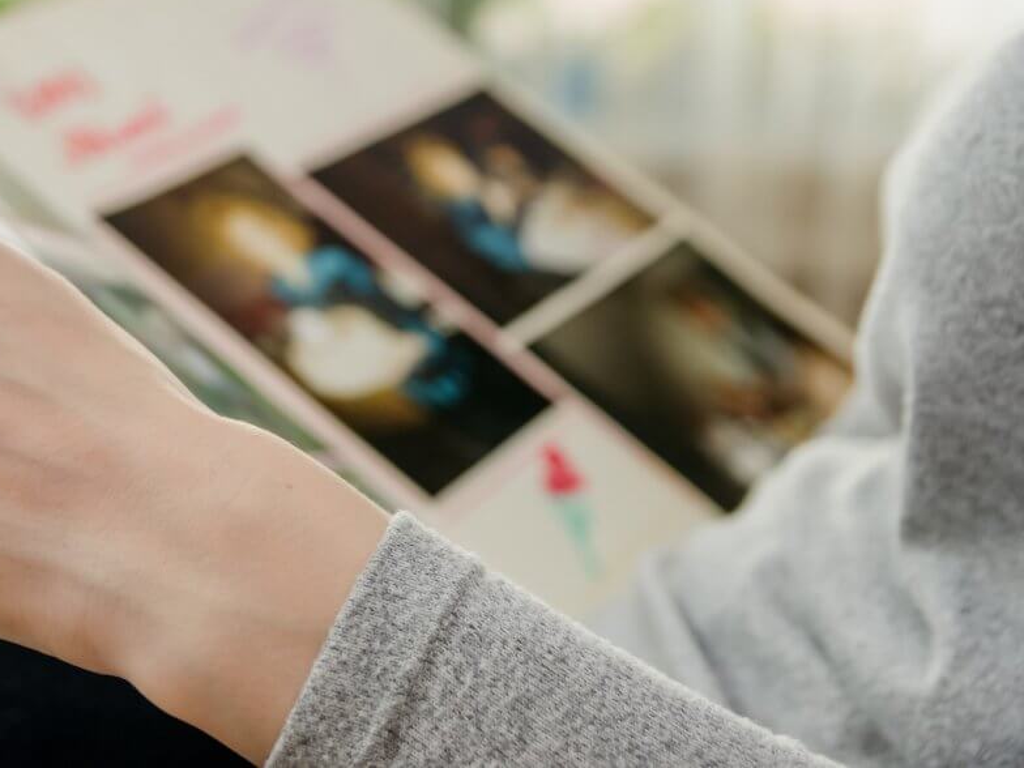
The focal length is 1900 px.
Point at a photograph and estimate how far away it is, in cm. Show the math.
Location: (335, 323)
Opposite edges: (162, 195), (499, 443)
Span in pixels = sqrt((499 - 162)^2 + (443 - 195)^2) = 418 px
True span ≈ 14.0 cm
Depth = focal length * true span / span in pixels = 1900 * 14.0 / 418 = 63.6 cm
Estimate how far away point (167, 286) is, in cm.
62.0
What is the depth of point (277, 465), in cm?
44.0
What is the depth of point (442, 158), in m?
0.711
